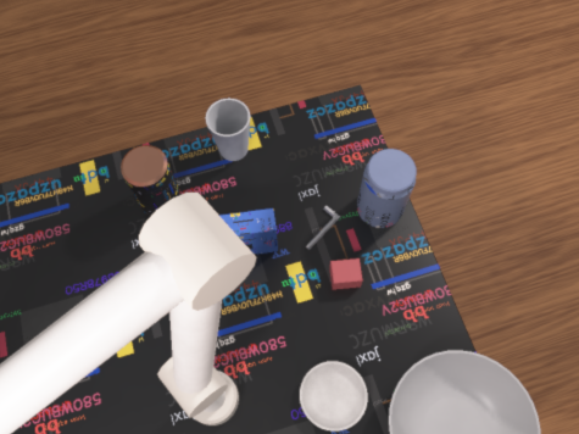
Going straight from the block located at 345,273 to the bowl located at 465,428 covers 26.4 cm.
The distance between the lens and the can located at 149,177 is 82.0 cm.
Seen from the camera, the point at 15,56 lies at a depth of 186.8 cm.
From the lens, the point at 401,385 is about 77.5 cm away.
